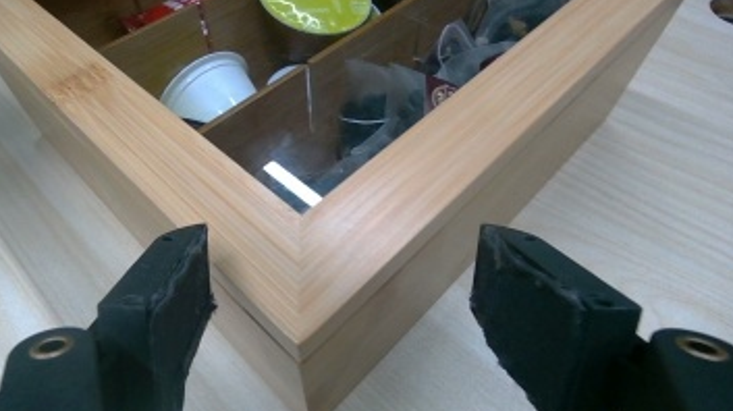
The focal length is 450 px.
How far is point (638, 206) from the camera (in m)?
0.213
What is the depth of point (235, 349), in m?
0.180
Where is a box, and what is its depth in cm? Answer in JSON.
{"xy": [331, 272], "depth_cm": 10.2}
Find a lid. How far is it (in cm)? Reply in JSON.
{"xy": [320, 3], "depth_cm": 20.4}
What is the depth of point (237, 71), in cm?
20.8
